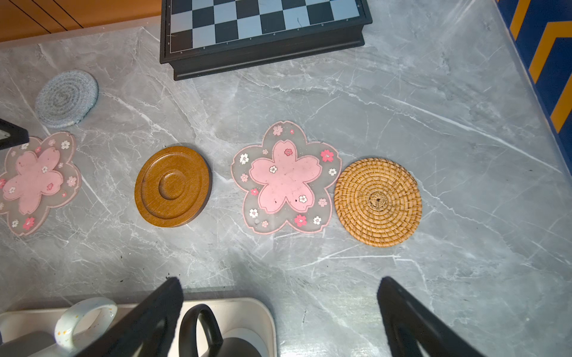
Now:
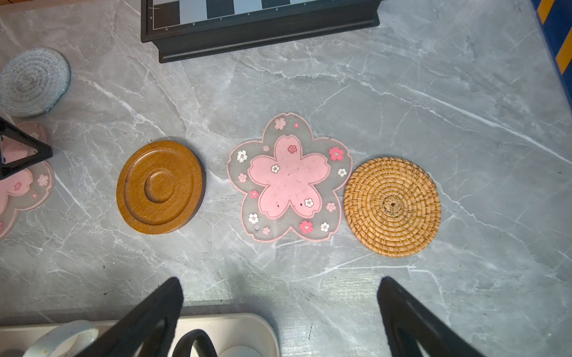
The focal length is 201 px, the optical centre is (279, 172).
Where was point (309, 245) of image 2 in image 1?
[303, 237]
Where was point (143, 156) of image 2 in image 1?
[158, 159]
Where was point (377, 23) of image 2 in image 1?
[362, 43]
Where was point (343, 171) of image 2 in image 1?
[333, 171]
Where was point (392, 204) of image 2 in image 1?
[378, 200]
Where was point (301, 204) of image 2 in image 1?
[296, 200]
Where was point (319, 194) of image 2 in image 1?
[312, 191]
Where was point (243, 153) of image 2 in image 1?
[245, 156]
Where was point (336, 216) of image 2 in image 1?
[327, 210]
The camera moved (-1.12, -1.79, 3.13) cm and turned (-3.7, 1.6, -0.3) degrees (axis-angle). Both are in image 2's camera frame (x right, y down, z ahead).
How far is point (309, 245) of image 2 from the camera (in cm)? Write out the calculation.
In image 1: (303, 237)
Lens distortion: small
With the camera's turn undone = (303, 237) rotated by (3.7, -1.6, 0.3) degrees = (297, 223)
Disparity in y = 223 - 245 = -22 px
Pixels from centre = 223 - 172 = 51 px
Depth = (focal length * move down - pixels from centre * move ahead) / disparity = (201 * (-1.79) - 51 * 3.13) / (-22) = (-359.79 - 159.63) / (-22) = -519.42 / (-22) = 23.6 cm
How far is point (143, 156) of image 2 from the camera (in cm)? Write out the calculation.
In image 1: (158, 159)
Lens distortion: small
With the camera's turn undone = (158, 159) rotated by (3.7, -1.6, 0.3) degrees = (150, 145)
Disparity in y = 145 - 156 = -11 px
Pixels from centre = 145 - 172 = -27 px
Depth = (focal length * move down - pixels from centre * move ahead) / disparity = (201 * (-1.79) - (-27) * 3.13) / (-11) = (-359.79 - (-84.51)) / (-11) = -275.28 / (-11) = 25.0 cm
